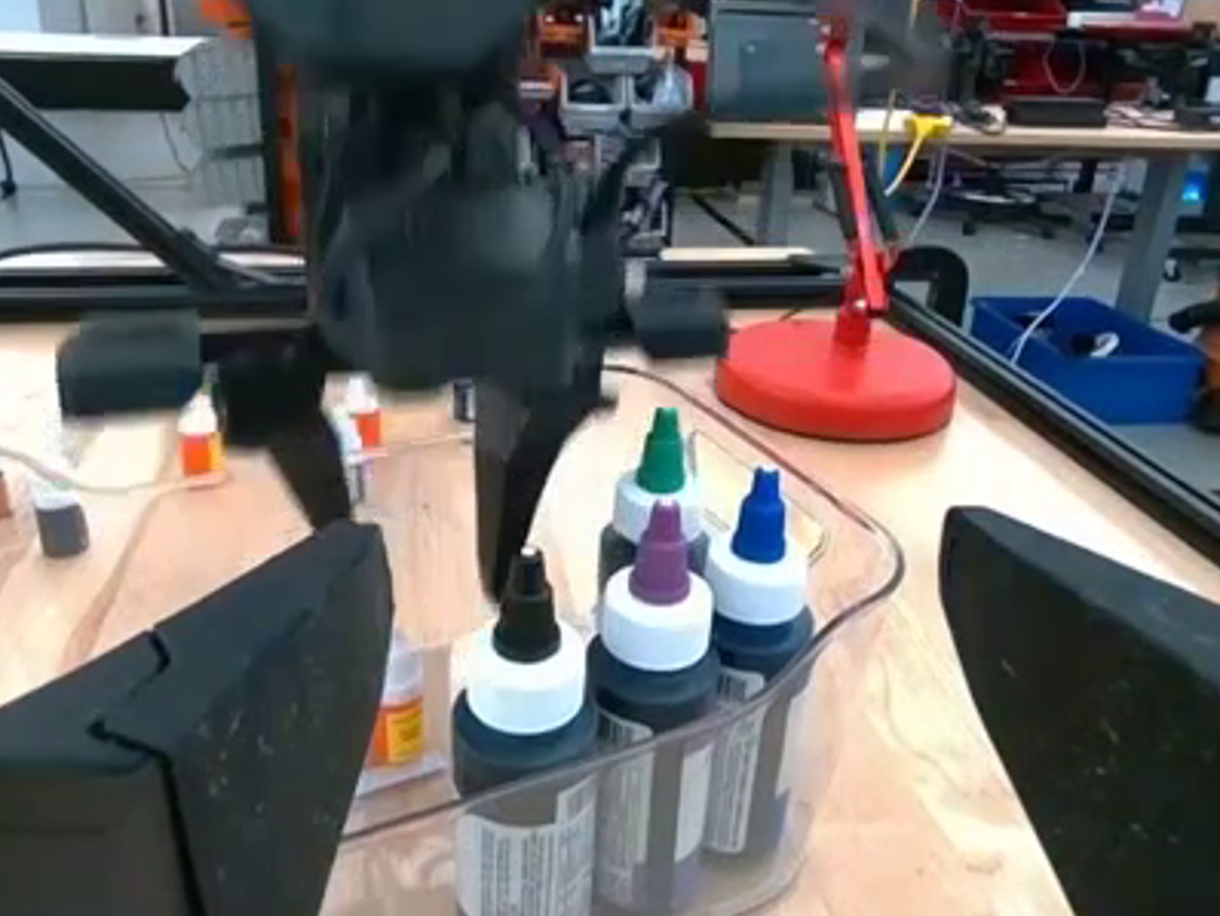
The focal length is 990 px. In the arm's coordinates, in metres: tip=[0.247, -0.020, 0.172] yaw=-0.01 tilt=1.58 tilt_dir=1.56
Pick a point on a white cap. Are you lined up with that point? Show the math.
White cap: at (525, 693)
Going straight down, the gripper lands: below the image
Error right in the image: about -0.021 m
Error up in the image: about 0.087 m
Image right, in the arm's axes = (cos(yaw), sin(yaw)) = (cos(-0.01), sin(-0.01)) = (1.000, -0.010)
Image up, in the arm's axes = (-sin(yaw), cos(yaw)) = (0.010, 1.000)
Move = error right * image right + error up * image up = -0.021 * (1.000, -0.010) + 0.087 * (0.010, 1.000) = (-0.020, 0.087) m
New position = tip + move = (0.247, -0.020) + (-0.020, 0.087) = (0.227, 0.067) m
Distance to move = sqrt((-0.020)^2 + 0.087^2) = 0.089 m
Lined up (within 0.02 m)? 0.089 >= 0.02, so no
